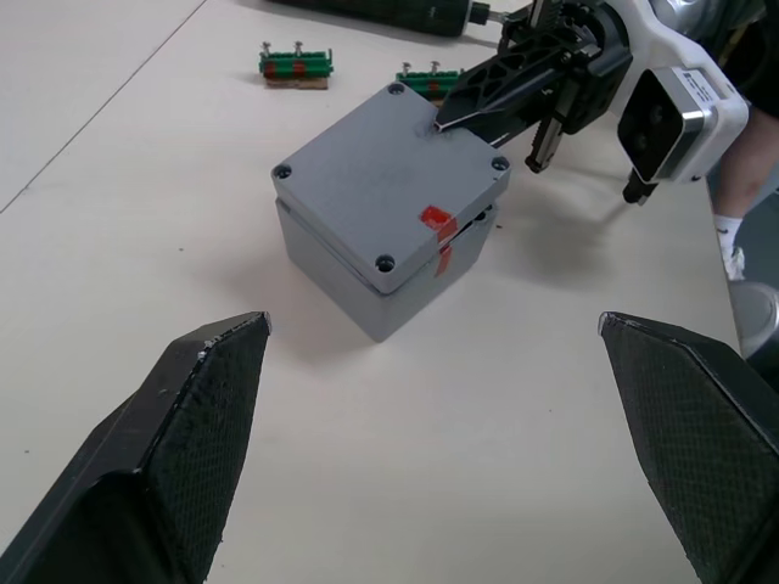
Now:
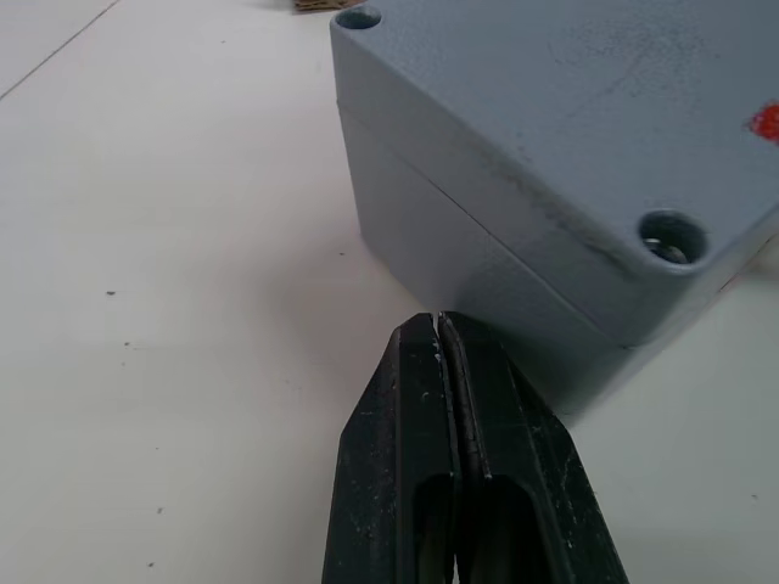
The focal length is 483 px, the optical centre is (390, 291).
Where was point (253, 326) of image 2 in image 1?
[260, 276]
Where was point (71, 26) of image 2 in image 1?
[110, 78]
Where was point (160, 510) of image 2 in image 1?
hidden
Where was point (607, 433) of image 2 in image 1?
[421, 325]
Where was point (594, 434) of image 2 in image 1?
[415, 325]
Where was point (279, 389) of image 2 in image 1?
[275, 305]
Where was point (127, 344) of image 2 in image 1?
[192, 284]
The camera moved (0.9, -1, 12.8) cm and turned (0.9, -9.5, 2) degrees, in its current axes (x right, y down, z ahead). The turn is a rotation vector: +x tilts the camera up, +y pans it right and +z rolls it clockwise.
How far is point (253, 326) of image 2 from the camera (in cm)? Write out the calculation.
Same point in image 1: (260, 276)
Lens distortion: small
With the camera's turn undone = (260, 276) rotated by (-0.9, 9.5, -2) degrees = (343, 287)
Shift in x = 343 - 253 = 90 px
Pixels from centre = 343 - 390 = -47 px
Depth = (focal length * move right - pixels from centre * move ahead) / shift = (483 * 0.9 - (-47) * 12.8) / 90 = (434.7 - (-601.6)) / 90 = 1036.3 / 90 = 11.5 cm
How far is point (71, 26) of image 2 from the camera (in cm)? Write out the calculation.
Same point in image 1: (110, 78)
Lens distortion: small
With the camera's turn undone = (110, 78) rotated by (-0.9, 9.5, -2) degrees = (203, 111)
Shift in x = 203 - 71 = 132 px
Pixels from centre = 203 - 390 = -187 px
Depth = (focal length * move right - pixels from centre * move ahead) / shift = (483 * 0.9 - (-187) * 12.8) / 132 = (434.7 - (-2393.6)) / 132 = 2828.3 / 132 = 21.4 cm
